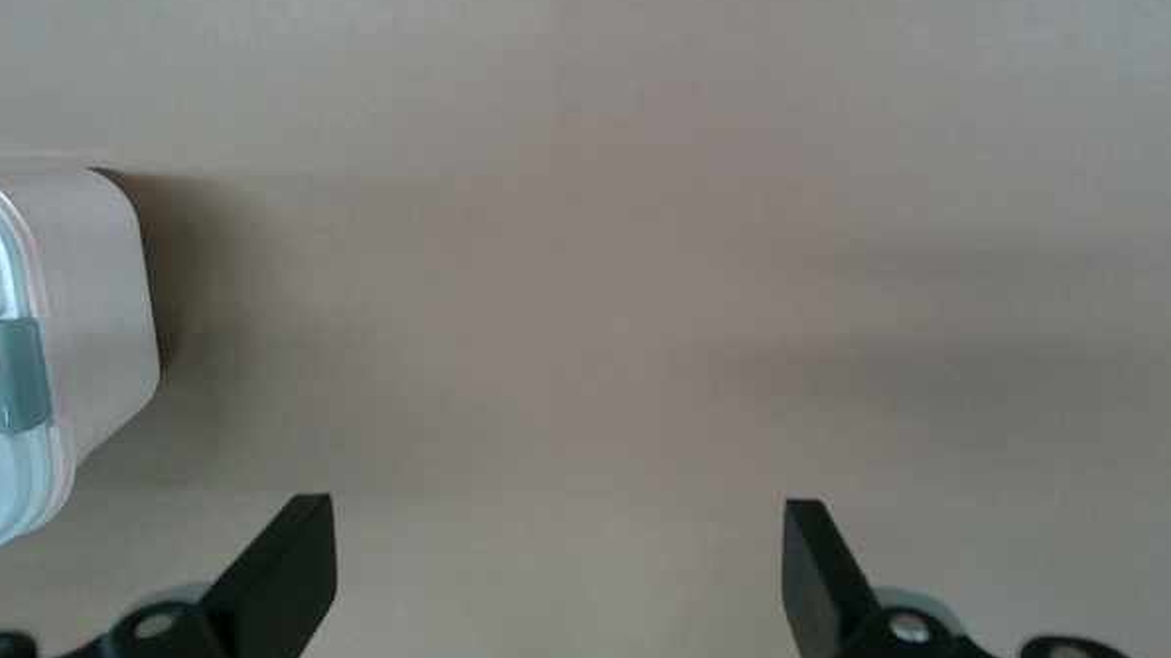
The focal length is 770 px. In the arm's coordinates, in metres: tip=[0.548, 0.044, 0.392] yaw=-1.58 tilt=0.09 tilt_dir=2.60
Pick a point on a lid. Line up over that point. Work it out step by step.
Lid: at (14, 375)
Where the gripper would land: (622, 219)
Error right in the image ≈ -0.331 m
Error up in the image ≈ -0.061 m
Image right, in the arm's axes = (cos(yaw), sin(yaw)) = (cos(-1.58), sin(-1.58)) = (-0.009, -1.000)
Image up, in the arm's axes = (-sin(yaw), cos(yaw)) = (1.000, -0.009)
Move = error right × image right + error up × image up = -0.331 × (-0.009, -1.000) + (-0.061) × (1.000, -0.009) = (-0.058, 0.332) m
Target = tip + move = (0.548, 0.044) + (-0.058, 0.332) = (0.490, 0.376) m
Length of the move = √((-0.058)² + 0.332²) = 0.337 m
Lined up before the move (within 0.02 m)? 0.337 ≥ 0.02, so no
